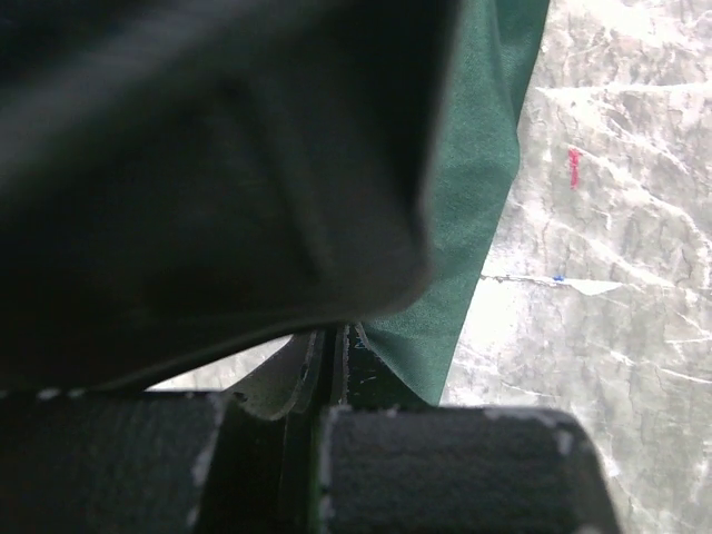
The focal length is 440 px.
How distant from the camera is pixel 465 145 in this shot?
0.557ft

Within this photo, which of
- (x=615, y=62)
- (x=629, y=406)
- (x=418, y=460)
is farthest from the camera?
(x=629, y=406)

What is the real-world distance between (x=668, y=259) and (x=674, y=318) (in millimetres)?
26

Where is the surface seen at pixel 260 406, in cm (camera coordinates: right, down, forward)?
(-1.5, 2.2, 7.0)

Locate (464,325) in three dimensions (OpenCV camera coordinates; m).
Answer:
(0.048, 0.024, 0.189)

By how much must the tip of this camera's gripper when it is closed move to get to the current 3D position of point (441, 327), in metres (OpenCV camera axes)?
(0.042, 0.007, 0.034)

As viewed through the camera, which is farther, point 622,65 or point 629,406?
point 629,406

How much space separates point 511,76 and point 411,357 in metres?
0.12

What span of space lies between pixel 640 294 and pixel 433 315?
0.09m

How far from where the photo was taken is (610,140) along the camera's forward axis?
17.5 cm

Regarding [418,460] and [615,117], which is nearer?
[418,460]

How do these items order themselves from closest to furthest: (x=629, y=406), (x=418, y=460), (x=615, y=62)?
(x=418, y=460), (x=615, y=62), (x=629, y=406)

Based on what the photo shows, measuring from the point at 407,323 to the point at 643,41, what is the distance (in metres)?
0.14

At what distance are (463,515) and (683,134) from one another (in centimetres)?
20.4

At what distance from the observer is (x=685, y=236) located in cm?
17.9

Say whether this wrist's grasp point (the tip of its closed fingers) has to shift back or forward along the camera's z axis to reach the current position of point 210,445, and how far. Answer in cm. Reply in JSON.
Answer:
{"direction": "back", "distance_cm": 11.4}

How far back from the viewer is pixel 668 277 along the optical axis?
0.18 m

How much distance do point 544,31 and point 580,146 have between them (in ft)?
0.15

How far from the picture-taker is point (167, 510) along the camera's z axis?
0.03 metres

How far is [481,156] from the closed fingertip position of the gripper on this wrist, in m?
0.09

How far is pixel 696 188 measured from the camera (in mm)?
176

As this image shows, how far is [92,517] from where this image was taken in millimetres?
29

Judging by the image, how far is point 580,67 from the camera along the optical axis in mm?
172

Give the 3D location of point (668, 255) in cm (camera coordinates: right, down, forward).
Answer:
(13.2, -0.6, 18.1)

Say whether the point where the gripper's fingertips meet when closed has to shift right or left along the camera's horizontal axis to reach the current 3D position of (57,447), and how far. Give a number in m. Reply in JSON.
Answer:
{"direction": "left", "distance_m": 0.016}

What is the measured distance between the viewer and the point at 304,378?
0.09 metres
